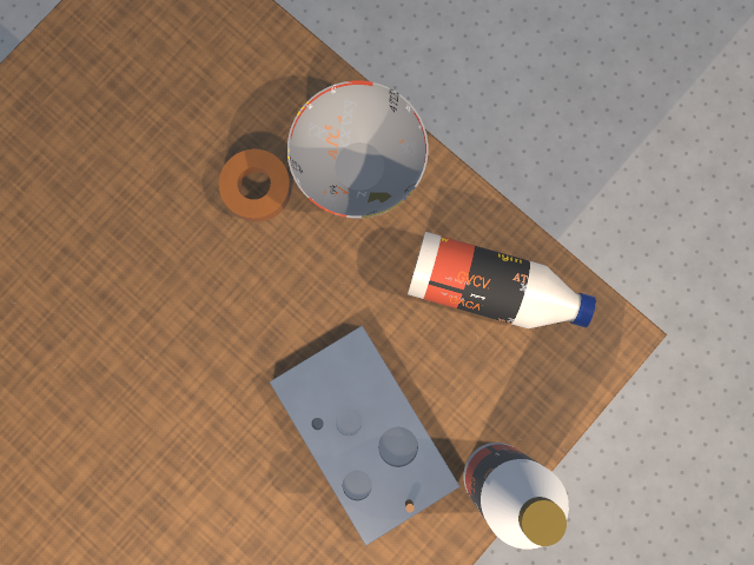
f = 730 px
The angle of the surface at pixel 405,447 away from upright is 90 degrees.
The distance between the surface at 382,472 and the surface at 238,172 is 12 inches.
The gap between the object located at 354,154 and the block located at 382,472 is 4 inches.
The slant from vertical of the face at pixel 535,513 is 90 degrees.
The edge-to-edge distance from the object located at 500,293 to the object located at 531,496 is 4 inches.
